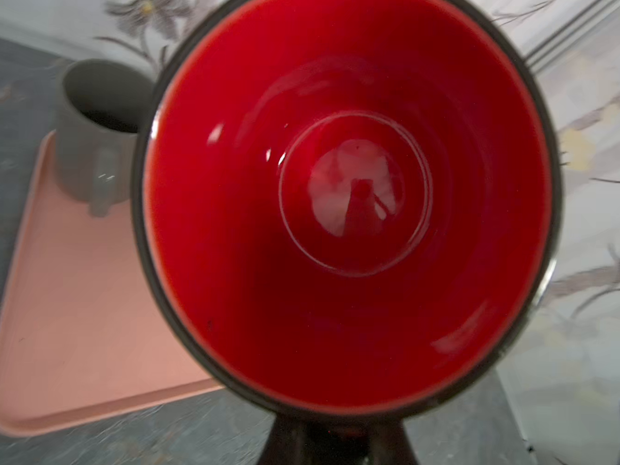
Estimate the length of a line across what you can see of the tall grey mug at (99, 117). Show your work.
Actual size ≈ 12.9 cm
Edges: (81, 200), (112, 62)
Size in pixels = √((112 − 81)² + (200 − 62)²) = 141 px
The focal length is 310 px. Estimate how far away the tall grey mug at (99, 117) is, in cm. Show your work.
Depth = focal length × actual size ÷ size in pixels = 310 × 12.9 ÷ 141 = 28.4 cm
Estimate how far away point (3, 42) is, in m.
0.339
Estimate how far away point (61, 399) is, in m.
0.239
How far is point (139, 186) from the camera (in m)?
0.067
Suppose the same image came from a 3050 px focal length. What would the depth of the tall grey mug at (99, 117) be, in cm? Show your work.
Depth = focal length × actual size ÷ size in pixels = 3050 × 12.9 ÷ 141 = 279.0 cm
